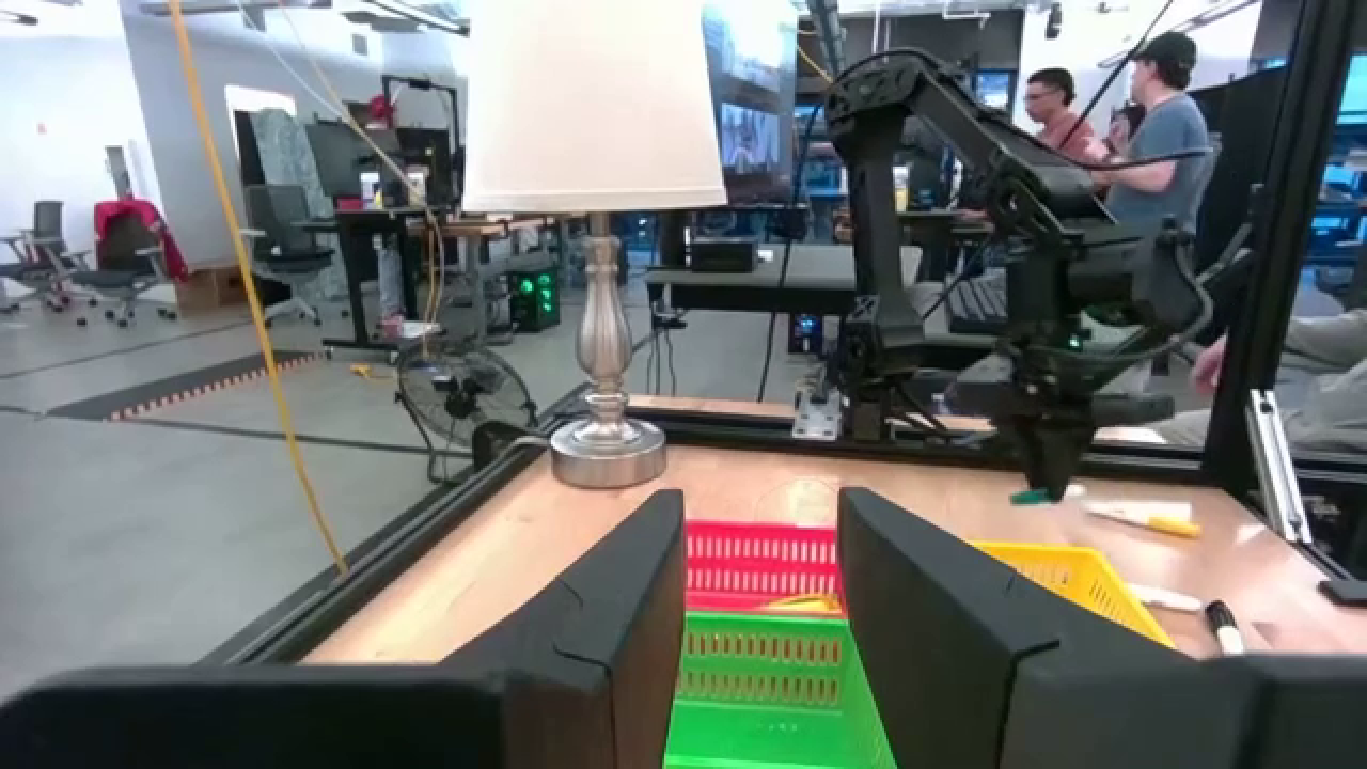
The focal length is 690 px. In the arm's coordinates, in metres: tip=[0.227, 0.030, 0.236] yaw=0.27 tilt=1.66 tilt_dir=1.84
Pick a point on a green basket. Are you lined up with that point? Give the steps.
Green basket: at (772, 695)
Spot straight below the gripper: below the image
Offset right in the image ~ 0.038 m
Offset up in the image ~ 0.249 m
Image right, in the arm's axes = (cos(yaw), sin(yaw)) = (cos(0.27), sin(0.27)) = (0.964, 0.267)
Image up, in the arm's axes = (-sin(yaw), cos(yaw)) = (-0.267, 0.964)
Move = offset right * image right + offset up * image up = 0.038 * (0.964, 0.267) + 0.249 * (-0.267, 0.964) = (-0.030, 0.250) m
Target = tip + move = (0.227, 0.030) + (-0.030, 0.250) = (0.197, 0.280) m
Distance to move = sqrt((-0.030)**2 + 0.250**2) = 0.252 m
Lined up (within 0.02 m)? 0.252 >= 0.02, so no
